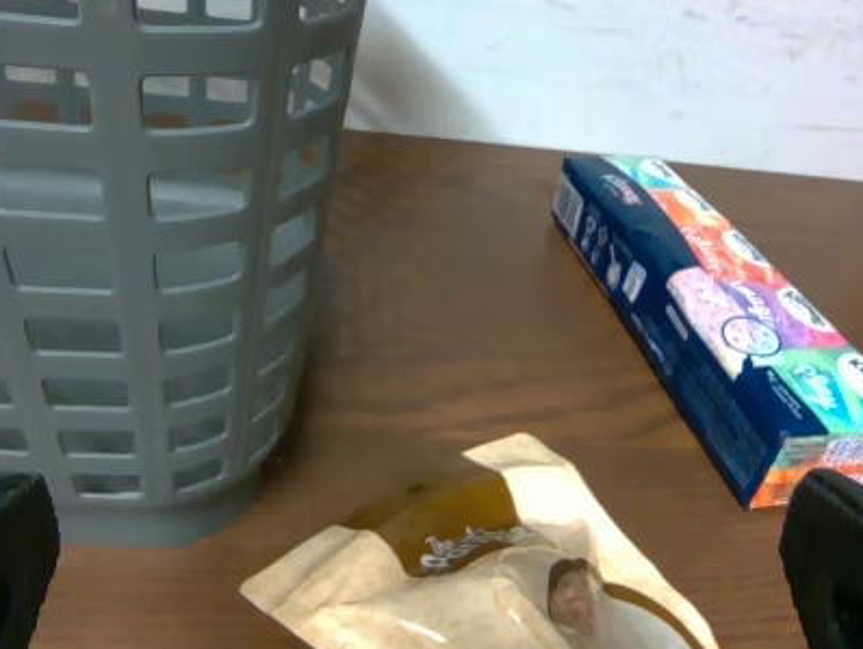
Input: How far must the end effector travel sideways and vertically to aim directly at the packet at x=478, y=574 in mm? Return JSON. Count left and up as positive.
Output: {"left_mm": -19, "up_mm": -108}
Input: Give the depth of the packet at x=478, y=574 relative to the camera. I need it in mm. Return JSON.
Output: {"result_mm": 224}
